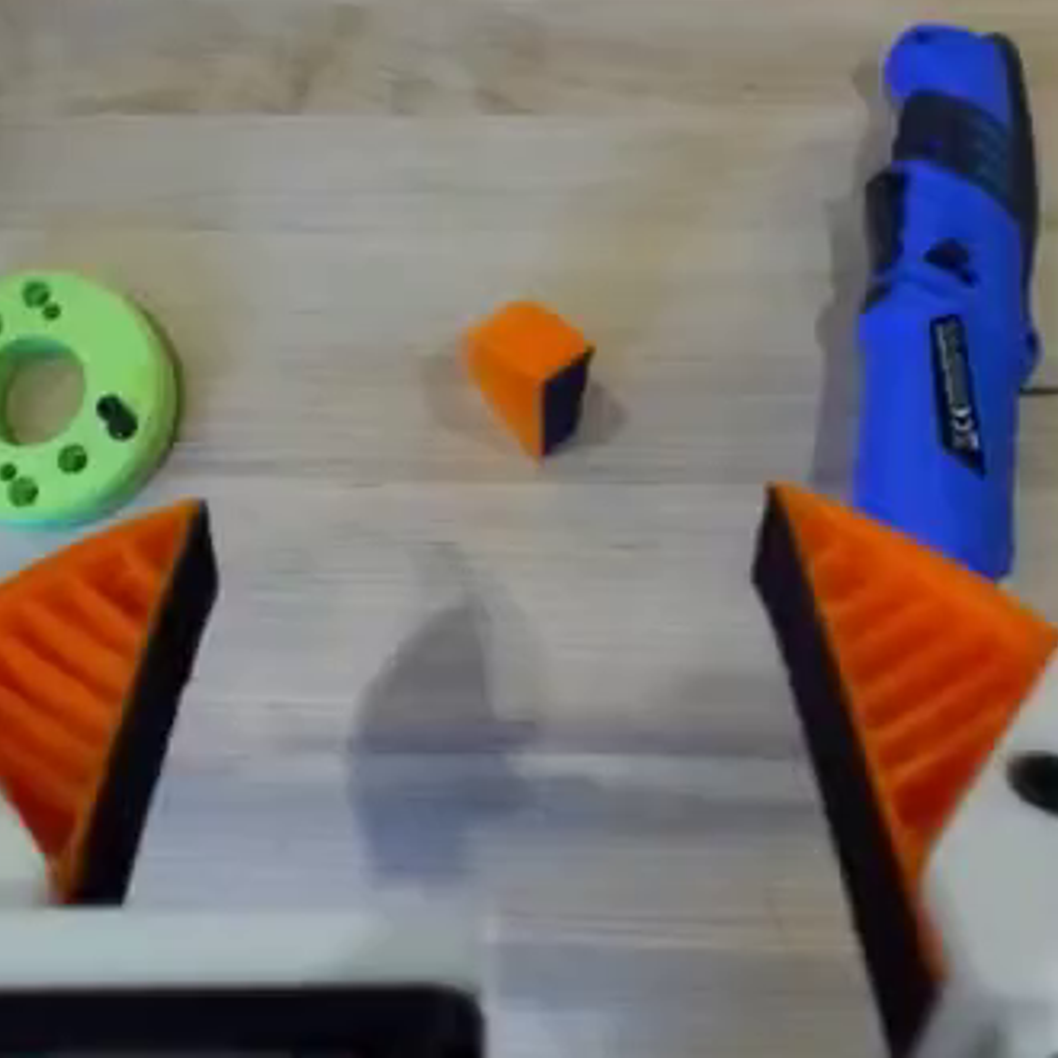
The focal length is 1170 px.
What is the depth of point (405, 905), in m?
0.368
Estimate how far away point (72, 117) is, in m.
0.434
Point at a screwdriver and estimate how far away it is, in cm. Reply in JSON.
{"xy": [953, 286], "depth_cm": 36.4}
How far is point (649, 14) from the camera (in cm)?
43.4
